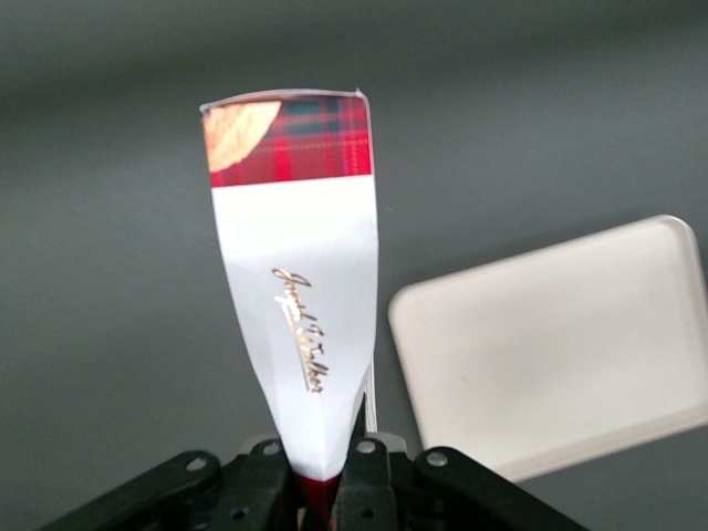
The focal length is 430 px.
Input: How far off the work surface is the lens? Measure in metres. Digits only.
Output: 0.497
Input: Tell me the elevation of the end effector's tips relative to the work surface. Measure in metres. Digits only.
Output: 0.337
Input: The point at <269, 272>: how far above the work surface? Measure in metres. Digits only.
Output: 0.385
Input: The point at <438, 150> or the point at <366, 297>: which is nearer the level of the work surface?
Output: point at <438, 150>
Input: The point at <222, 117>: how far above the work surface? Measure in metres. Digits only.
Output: 0.388
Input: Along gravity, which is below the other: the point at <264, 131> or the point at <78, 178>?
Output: point at <78, 178>
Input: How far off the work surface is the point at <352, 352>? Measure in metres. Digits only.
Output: 0.382
